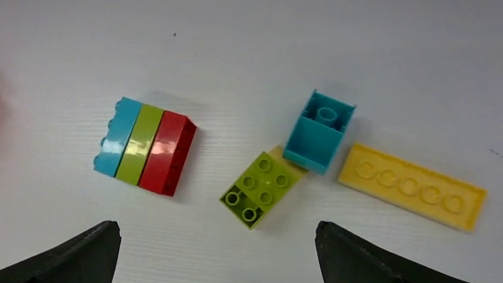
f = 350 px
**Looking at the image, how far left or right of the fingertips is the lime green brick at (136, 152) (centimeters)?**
6.2 to the left

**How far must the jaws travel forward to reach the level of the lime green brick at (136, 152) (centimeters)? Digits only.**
11.1

